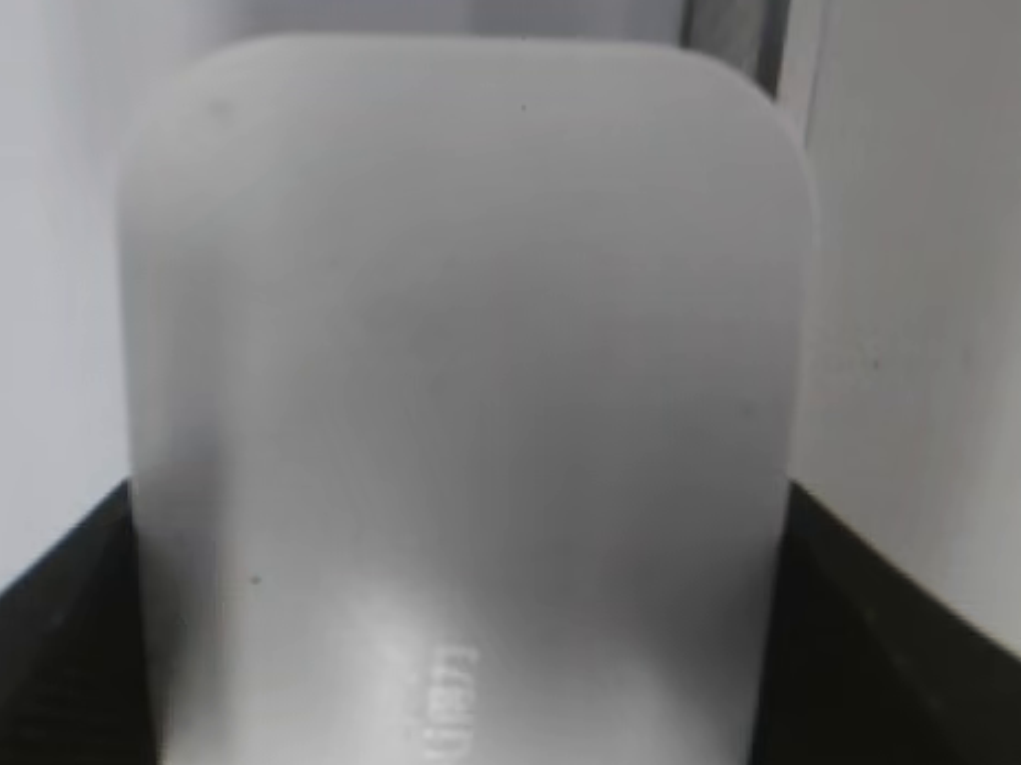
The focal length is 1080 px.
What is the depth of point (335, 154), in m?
0.093
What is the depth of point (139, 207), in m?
0.094
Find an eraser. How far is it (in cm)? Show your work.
Position in the image: (463, 420)
Opposite edges: (133, 459), (786, 459)
Size in the image = 786 − 133 = 653 px
Real size ≈ 6.1 cm
Depth = focal length × real size ÷ size in the image = 1080 × 6.1 ÷ 653 = 10.1 cm
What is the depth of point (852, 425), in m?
0.179
